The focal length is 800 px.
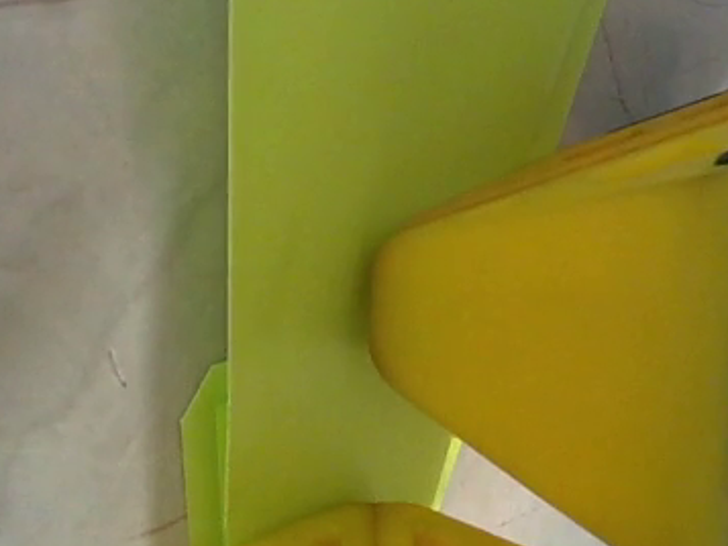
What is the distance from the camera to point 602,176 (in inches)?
2.62

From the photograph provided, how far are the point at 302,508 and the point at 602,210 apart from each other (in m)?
0.04

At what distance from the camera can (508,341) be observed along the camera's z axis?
0.07 meters

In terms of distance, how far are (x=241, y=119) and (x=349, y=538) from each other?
0.141ft

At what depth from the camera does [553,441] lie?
0.07 meters

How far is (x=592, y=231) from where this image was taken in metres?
0.06

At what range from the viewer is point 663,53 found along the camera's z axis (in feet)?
0.37

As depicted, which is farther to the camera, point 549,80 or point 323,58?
point 549,80

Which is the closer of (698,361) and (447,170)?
(698,361)

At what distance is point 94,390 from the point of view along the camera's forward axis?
0.07 m

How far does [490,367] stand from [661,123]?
39 millimetres

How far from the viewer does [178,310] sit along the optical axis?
7.2 cm

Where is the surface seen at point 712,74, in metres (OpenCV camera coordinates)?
(0.054, -0.031, 0.123)

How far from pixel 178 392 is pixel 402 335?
22mm

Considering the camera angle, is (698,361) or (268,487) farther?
(268,487)

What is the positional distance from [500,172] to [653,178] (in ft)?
0.11

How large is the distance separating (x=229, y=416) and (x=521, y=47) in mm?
52

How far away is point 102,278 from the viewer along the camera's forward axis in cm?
6.7

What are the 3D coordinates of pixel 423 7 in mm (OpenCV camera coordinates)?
(6, -27, 80)

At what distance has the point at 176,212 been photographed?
0.07m

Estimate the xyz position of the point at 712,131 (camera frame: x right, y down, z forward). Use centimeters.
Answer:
(3.1, -1.3, 7.0)
